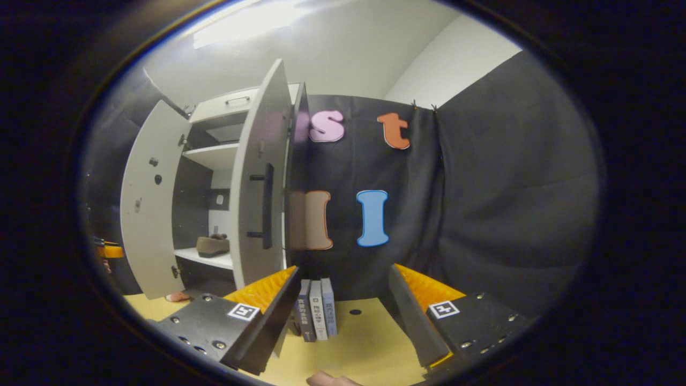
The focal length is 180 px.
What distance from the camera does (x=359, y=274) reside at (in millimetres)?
800

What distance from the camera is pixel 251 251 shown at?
0.770 feet

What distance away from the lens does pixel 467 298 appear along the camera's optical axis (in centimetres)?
6.3

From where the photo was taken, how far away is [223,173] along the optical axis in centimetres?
71.0

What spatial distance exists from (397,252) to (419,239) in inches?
5.67

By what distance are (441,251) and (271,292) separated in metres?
0.972

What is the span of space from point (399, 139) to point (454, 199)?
48.3 centimetres

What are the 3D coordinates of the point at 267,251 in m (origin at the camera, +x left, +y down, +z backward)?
(0.154, 0.125, -0.306)

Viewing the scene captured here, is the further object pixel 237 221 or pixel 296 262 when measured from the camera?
pixel 296 262

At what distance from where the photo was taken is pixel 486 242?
21.04 inches

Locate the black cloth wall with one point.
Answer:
(499, 203)

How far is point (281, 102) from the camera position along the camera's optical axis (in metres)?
0.361

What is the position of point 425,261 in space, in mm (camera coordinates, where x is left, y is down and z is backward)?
(-463, 416, -831)

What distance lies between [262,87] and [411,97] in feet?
5.111

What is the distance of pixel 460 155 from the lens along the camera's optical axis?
0.738m

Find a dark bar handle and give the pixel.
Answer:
(267, 205)

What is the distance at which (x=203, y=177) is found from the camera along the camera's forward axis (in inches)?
24.66

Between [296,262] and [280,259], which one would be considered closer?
[280,259]

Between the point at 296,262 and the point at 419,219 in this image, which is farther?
the point at 419,219
